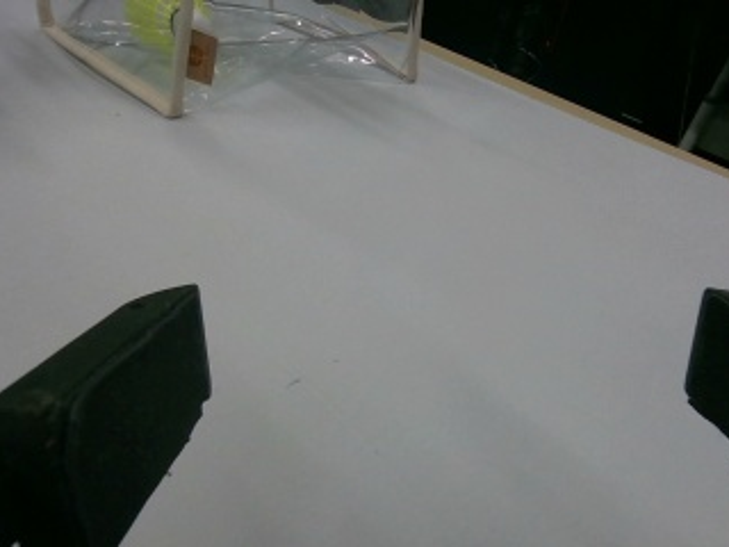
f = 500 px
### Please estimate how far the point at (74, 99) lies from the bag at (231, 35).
I get 17.6 cm.

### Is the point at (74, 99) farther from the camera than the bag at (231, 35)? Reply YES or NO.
NO

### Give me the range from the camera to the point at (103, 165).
Approximately 29.8 cm.

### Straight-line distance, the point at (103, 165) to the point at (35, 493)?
It's about 28.0 cm.

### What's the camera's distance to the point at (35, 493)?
I'd estimate 5.7 cm.

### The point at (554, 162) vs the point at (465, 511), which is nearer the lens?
The point at (465, 511) is the nearer one.

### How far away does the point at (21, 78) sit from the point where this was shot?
The camera is 37.0 cm from the point at (21, 78).

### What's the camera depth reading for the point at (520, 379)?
Around 20.5 cm.

